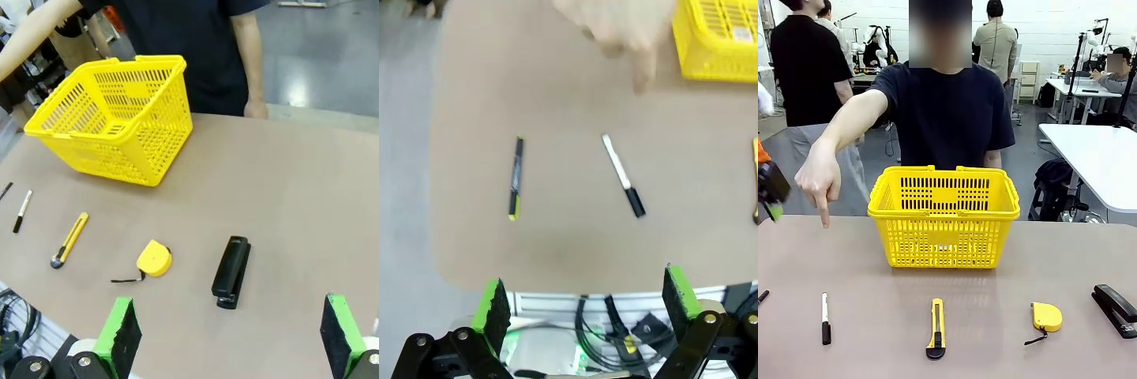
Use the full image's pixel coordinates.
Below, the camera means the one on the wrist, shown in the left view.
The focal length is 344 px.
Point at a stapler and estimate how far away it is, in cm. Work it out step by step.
Location: (231, 271)
Endpoints: (221, 307), (239, 236)
Apparent size = √((239 - 221)² + (307 - 236)²) = 73 px
Real size ≈ 11.9 cm
Depth = focal length · real size / apparent size = 344 · 11.9 / 73 = 56.1 cm
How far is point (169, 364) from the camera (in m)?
0.503
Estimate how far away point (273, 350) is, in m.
0.481
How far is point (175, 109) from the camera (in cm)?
69.9
